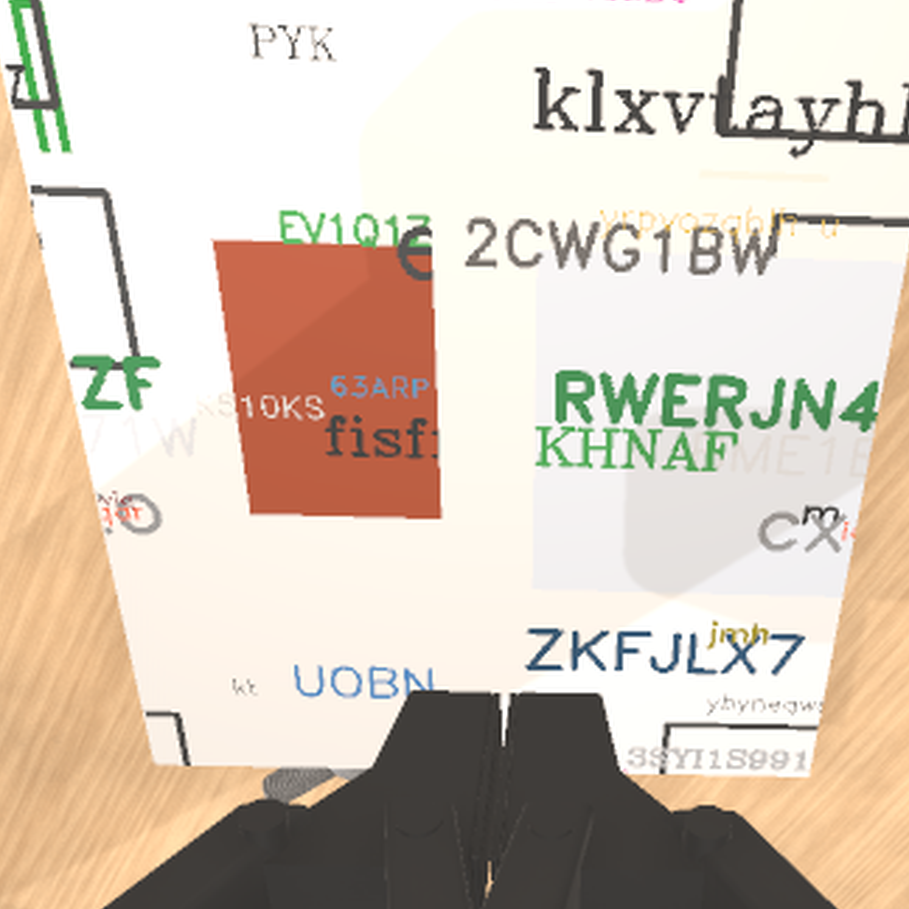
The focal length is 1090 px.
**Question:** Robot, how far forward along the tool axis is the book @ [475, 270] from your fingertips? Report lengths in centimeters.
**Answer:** about 10.9 cm

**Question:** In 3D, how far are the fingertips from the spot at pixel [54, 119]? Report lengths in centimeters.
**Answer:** about 14.7 cm

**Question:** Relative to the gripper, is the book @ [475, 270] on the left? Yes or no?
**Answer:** yes

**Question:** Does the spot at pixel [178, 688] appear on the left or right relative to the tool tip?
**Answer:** left

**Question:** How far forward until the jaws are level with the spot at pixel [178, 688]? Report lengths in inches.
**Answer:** about 4.2 in

